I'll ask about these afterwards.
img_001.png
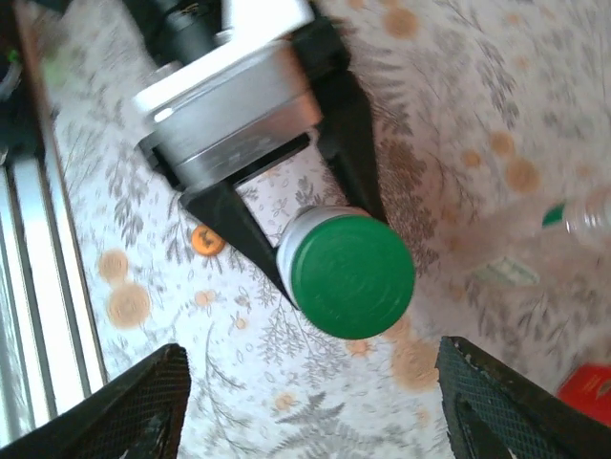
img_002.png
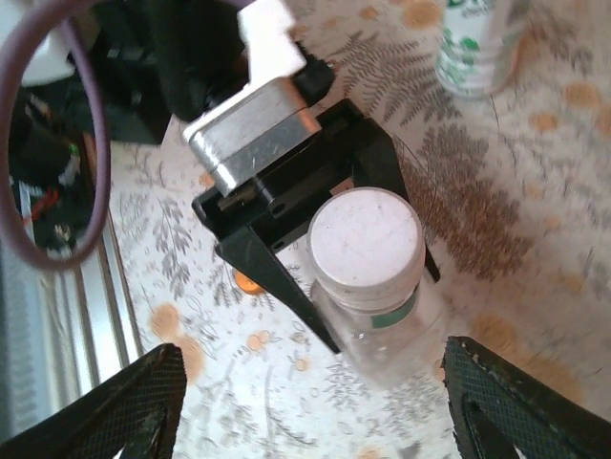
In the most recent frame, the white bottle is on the right.
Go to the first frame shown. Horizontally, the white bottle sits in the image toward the right.
